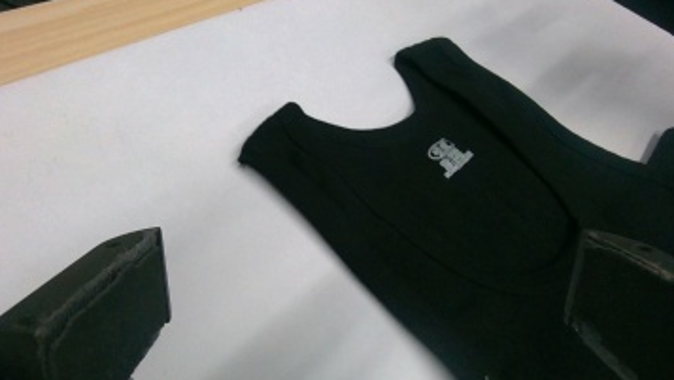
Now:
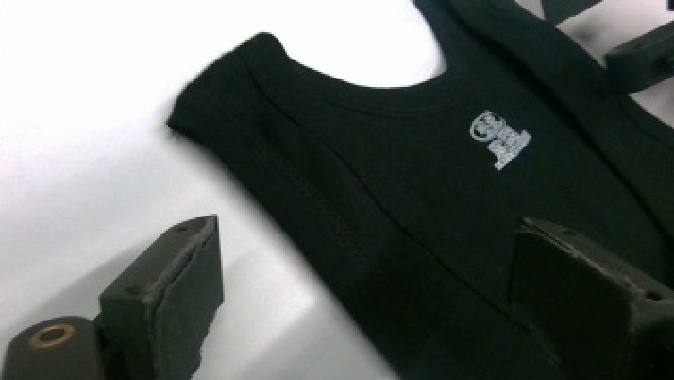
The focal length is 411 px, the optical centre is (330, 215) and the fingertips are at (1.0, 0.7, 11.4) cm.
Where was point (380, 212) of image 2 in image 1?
[366, 208]
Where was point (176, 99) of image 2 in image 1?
[243, 145]
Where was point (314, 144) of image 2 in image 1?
[323, 168]
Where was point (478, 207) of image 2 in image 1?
[431, 202]
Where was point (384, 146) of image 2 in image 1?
[368, 167]
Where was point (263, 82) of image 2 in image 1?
[291, 132]
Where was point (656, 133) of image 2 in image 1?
[575, 146]
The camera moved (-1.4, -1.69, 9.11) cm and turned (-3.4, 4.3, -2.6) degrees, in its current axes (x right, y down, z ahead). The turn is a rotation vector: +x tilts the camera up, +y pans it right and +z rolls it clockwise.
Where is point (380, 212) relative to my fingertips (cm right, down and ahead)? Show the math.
In image 1: (366, 208)
Lens distortion: small
Corrected for the turn = (366, 208) rotated by (3.4, -4.3, 2.6) degrees = (336, 185)
Shift in x = 336 - 380 = -44 px
Pixels from centre = 336 - 330 = 6 px
Depth = (focal length * move right - pixels from centre * move ahead) / shift = (411 * (-1.4) - 6 * 9.11) / (-44) = (-575.4 - 54.66) / (-44) = -630.06 / (-44) = 14.3 cm
Right of the camera = (x - centre x) * depth / focal length = (380 - 330) * 14.3 / 411 = 1.7 cm
Down from the camera = (y - centre y) * depth / focal length = (212 - 215) * 14.3 / 411 = -0.1 cm
Offset = (right, down, depth) - fingertips = (1.7, -0.1, 14.3) - (1.0, 0.7, 11.4) = (0.7, -0.8, 2.9) cm
Would the fingertips close on that exact spot? no
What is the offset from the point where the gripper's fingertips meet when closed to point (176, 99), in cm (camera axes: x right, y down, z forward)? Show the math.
In image 1: (243, 145)
Lens distortion: small
Corrected for the turn = (243, 145) rotated by (3.4, -4.3, 2.6) degrees = (213, 113)
Shift in x = 213 - 176 = 37 px
Pixels from centre = 213 - 330 = -117 px
Depth = (focal length * move right - pixels from centre * move ahead) / shift = (411 * (-1.4) - (-117) * 9.11) / 37 = (-575.4 - (-1065.87)) / 37 = 490.47 / 37 = 13.3 cm
Right of the camera = (x - centre x) * depth / focal length = (176 - 330) * 13.3 / 411 = -5.0 cm
Down from the camera = (y - centre y) * depth / focal length = (99 - 215) * 13.3 / 411 = -3.8 cm
Offset = (right, down, depth) - fingertips = (-5.0, -3.8, 13.3) - (1.0, 0.7, 11.4) = (-6.0, -4.5, 1.9) cm
Would the fingertips close on that exact spot? no
